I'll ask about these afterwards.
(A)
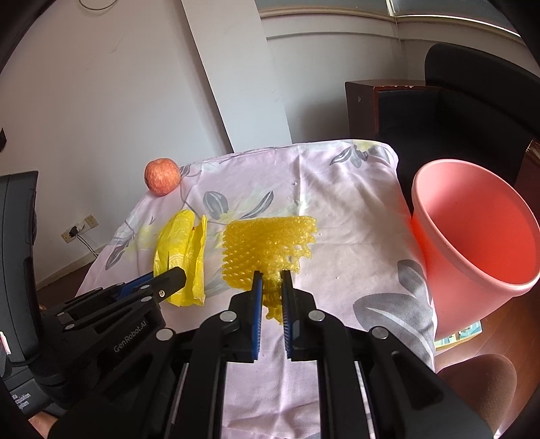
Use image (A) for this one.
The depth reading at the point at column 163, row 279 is 0.136 m.
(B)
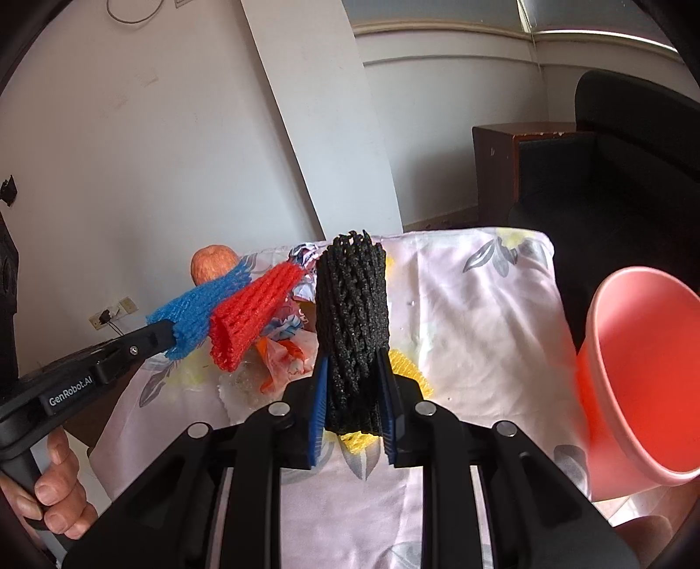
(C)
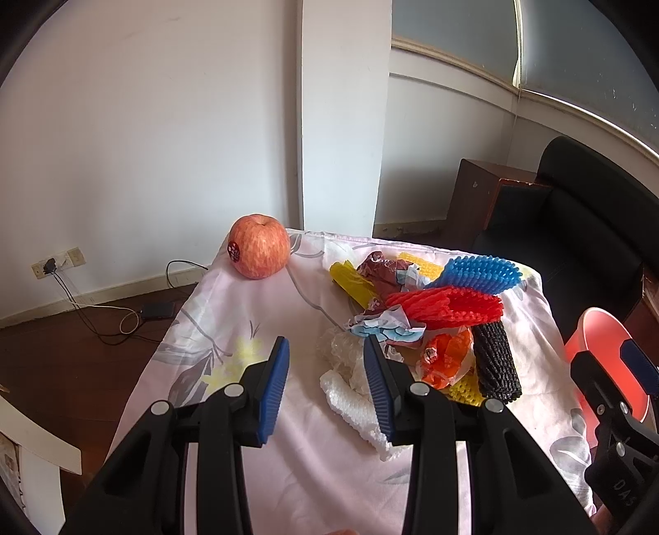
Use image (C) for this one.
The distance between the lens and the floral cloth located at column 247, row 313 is 0.280 m.
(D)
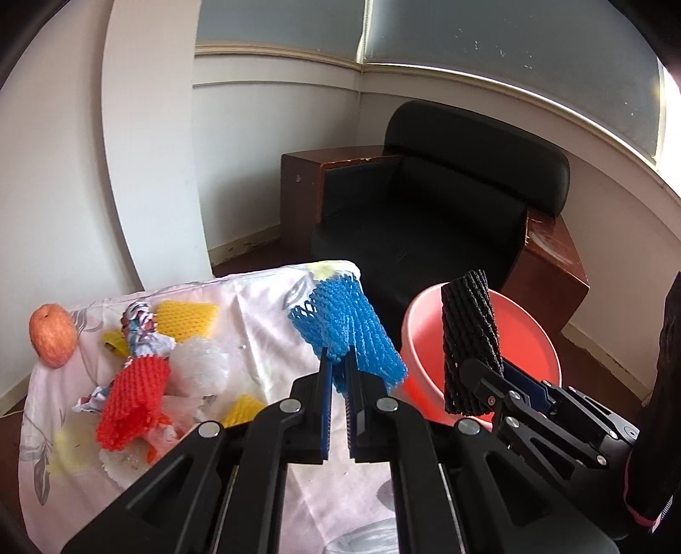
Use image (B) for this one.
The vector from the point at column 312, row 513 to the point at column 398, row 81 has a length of 1.188 m.
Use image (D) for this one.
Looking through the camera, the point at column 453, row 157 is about 0.864 m away.
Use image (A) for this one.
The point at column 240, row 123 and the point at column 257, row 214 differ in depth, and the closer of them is the point at column 257, row 214.
